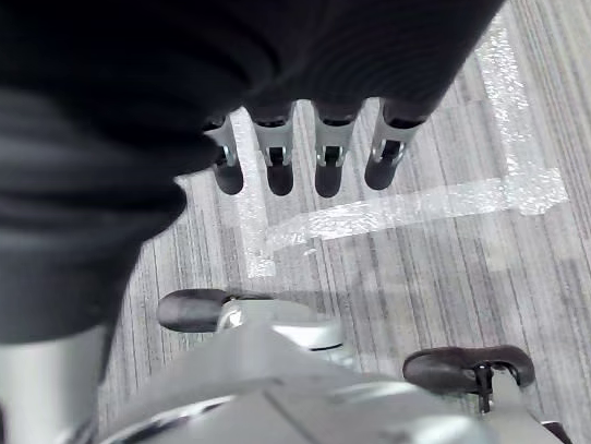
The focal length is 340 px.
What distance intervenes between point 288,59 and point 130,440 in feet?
0.49

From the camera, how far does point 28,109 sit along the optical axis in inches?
1.87

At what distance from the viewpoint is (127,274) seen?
7.5 centimetres

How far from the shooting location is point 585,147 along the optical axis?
0.52 meters

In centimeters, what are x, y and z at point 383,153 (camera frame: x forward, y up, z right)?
(17.2, 3.4, 4.3)

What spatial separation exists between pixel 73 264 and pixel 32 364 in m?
0.03

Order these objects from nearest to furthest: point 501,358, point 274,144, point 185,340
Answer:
1. point 274,144
2. point 501,358
3. point 185,340

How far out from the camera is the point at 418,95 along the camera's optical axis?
97 millimetres

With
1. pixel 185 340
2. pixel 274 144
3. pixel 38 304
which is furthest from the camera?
pixel 185 340

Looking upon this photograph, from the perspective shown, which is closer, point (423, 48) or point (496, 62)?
point (423, 48)

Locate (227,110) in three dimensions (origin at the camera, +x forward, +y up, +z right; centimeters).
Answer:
(7.2, 2.3, -1.4)

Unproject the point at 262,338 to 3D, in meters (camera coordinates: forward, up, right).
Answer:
(0.244, -0.083, -0.024)

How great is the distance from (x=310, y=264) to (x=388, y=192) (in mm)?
183

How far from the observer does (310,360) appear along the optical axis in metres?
0.21

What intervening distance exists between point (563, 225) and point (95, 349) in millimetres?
627

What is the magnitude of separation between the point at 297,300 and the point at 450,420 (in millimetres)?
454

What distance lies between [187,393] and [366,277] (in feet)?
1.51

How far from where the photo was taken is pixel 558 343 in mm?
525

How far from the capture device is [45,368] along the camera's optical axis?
7.2 centimetres

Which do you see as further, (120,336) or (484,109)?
(120,336)

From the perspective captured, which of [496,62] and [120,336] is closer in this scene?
[496,62]

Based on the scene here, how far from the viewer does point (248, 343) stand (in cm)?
23.5

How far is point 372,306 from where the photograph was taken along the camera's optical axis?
590 mm
